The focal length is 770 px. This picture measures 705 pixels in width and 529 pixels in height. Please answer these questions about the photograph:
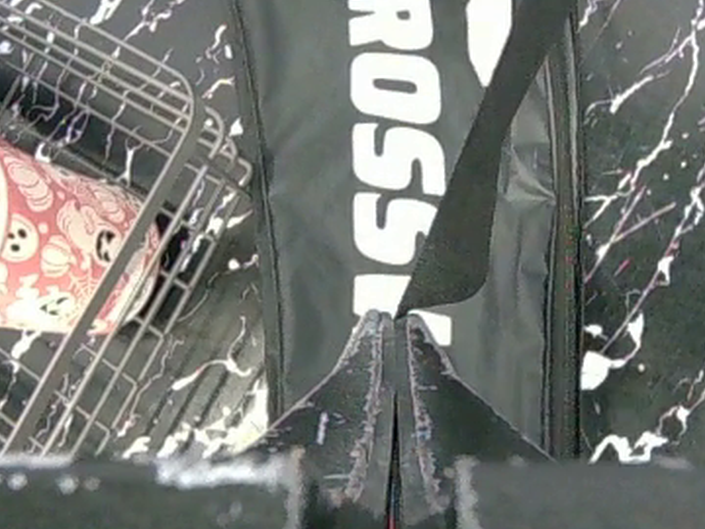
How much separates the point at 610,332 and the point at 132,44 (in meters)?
0.35

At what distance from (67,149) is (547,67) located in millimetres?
310

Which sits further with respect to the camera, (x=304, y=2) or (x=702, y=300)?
(x=304, y=2)

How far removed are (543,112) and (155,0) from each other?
10.58 inches

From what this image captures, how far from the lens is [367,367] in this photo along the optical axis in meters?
0.11

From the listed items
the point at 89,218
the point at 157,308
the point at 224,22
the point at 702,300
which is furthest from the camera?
the point at 224,22

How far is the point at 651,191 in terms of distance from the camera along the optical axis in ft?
1.24

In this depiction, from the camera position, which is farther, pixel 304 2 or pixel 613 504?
pixel 304 2

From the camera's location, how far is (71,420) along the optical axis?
0.48 metres

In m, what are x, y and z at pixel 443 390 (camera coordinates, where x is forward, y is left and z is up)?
(0.102, -0.012, -0.017)

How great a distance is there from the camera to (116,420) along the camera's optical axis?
0.46 meters

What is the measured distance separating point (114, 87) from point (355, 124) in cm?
17.3

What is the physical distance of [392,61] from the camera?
437mm

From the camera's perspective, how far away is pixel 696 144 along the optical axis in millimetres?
372

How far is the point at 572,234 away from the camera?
1.269ft

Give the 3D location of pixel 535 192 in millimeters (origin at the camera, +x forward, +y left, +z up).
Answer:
(397, -96, 38)

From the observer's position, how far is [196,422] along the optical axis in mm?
446

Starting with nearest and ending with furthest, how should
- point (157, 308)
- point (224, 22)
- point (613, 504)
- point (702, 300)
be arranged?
point (613, 504) → point (702, 300) → point (157, 308) → point (224, 22)

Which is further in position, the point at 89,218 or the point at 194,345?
the point at 194,345

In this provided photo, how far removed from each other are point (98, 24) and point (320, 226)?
0.22m

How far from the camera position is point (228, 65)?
18.77 inches

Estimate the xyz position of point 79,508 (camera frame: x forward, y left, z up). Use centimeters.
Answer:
(3.4, 1.2, -1.1)
